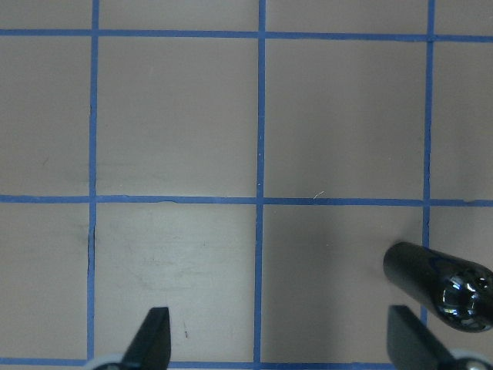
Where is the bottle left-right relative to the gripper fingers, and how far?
right 19.2 cm
